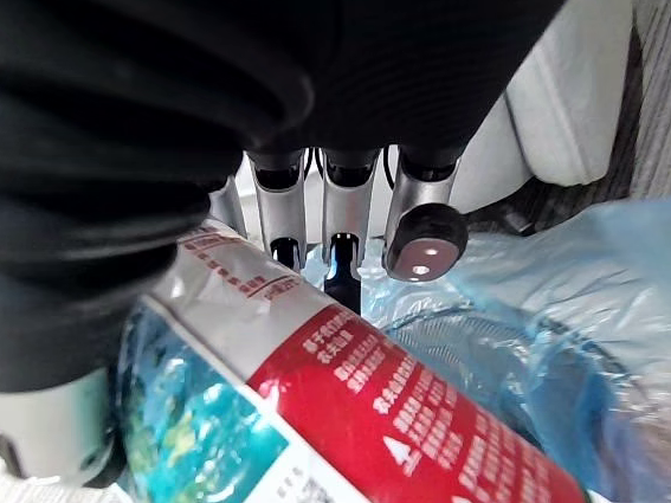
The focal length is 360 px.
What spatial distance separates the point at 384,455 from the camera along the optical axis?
0.196ft

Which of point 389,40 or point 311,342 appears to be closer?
point 389,40

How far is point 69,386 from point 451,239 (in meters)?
0.100

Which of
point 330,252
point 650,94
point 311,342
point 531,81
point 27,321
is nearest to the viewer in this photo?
point 27,321

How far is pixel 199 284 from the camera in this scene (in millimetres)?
78

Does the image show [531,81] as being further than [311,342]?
Yes

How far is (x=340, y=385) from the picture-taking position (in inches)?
2.69

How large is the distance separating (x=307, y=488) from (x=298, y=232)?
99 mm

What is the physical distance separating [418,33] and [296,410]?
6.3 centimetres

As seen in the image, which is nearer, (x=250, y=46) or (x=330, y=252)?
(x=250, y=46)

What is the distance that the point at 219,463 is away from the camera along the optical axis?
2.41 inches

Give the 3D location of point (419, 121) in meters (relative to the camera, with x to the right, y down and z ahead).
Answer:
(0.016, -0.025, 0.073)

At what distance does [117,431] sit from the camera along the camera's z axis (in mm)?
68

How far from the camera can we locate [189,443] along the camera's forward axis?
0.064 metres

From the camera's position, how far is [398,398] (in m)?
0.068

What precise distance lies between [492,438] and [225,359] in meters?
0.052

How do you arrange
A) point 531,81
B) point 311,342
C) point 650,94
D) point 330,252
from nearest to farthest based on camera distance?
point 311,342 < point 330,252 < point 531,81 < point 650,94

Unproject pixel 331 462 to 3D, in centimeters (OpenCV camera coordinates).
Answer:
(-0.1, 3.6, 5.9)

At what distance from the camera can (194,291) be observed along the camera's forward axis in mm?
77

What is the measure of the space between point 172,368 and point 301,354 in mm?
26

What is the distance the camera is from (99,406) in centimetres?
6.4

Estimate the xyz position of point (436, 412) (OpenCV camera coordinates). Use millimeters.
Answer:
(19, 30, 67)

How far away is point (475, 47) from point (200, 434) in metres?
0.079
